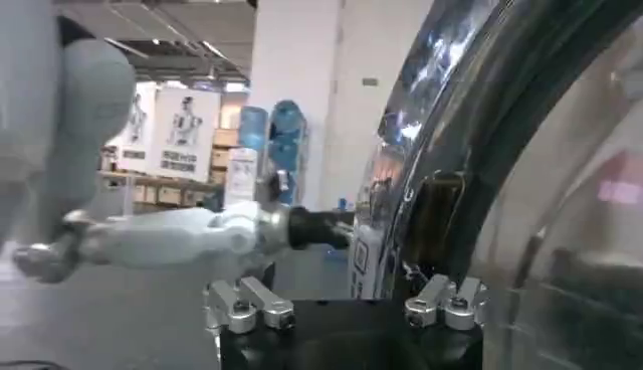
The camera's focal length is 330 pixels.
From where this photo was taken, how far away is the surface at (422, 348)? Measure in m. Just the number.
0.120

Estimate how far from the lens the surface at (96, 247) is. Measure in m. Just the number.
0.572

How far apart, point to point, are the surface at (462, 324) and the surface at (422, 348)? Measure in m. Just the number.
0.021

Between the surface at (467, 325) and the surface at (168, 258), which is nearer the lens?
surface at (467, 325)

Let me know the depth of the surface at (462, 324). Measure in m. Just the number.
0.128

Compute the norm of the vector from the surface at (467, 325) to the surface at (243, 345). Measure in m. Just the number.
0.086

